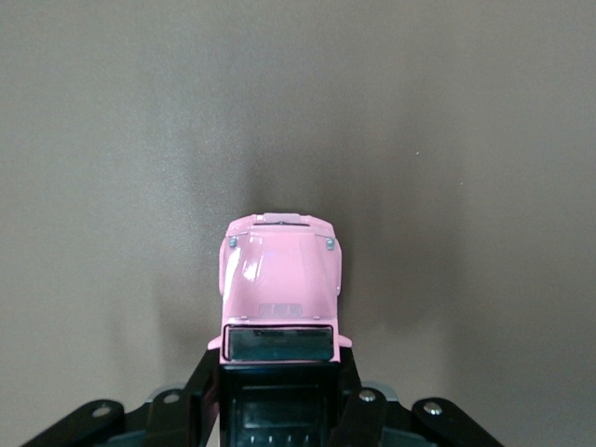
The estimated distance from pixel x=115, y=87 to the pink jeep toy located at x=280, y=280 is 11.6 centimeters.
The estimated distance from pixel x=408, y=34 to pixel x=282, y=290 is 13.3 centimeters.
The estimated distance from pixel x=377, y=199 to pixel x=578, y=90 is 11.5 centimeters.
The estimated distance from pixel x=531, y=308 to pixel x=471, y=233 is 5.3 centimeters.
